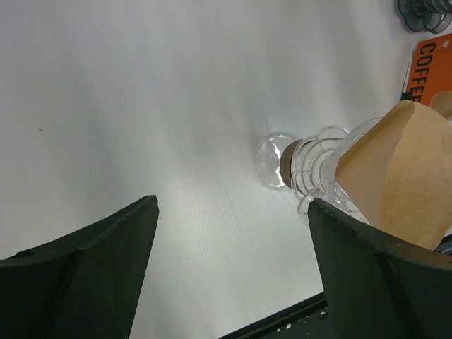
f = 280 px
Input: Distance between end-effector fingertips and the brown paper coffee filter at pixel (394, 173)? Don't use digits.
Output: twelve centimetres
